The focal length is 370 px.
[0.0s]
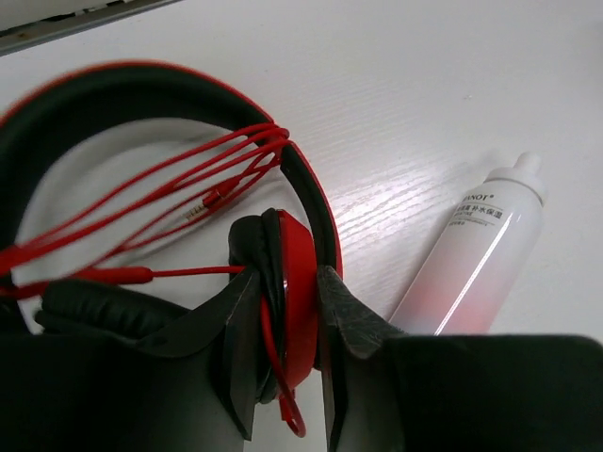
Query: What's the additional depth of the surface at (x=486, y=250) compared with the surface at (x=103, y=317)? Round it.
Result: around 0.04 meters
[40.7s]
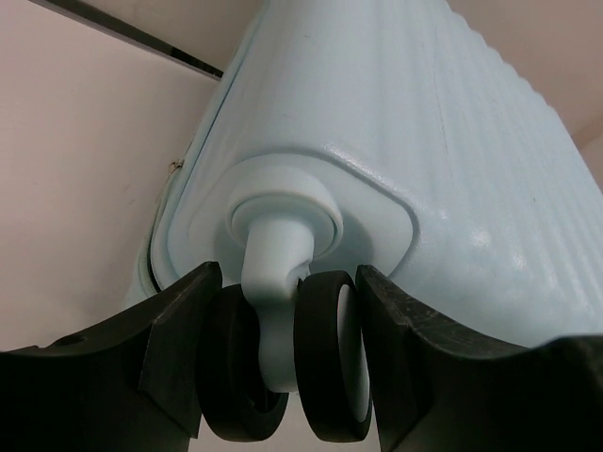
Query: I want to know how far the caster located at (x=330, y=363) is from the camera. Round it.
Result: around 0.10 meters
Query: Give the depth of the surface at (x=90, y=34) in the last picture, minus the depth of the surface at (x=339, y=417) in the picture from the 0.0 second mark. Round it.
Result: 0.35 meters
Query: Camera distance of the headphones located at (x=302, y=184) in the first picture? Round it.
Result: around 0.21 meters
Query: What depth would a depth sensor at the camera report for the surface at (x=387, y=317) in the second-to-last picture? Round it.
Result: around 0.21 meters
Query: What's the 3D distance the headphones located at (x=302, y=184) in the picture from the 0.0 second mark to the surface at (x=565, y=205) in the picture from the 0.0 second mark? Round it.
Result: around 0.17 meters
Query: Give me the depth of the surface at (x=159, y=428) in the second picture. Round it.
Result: around 0.08 meters
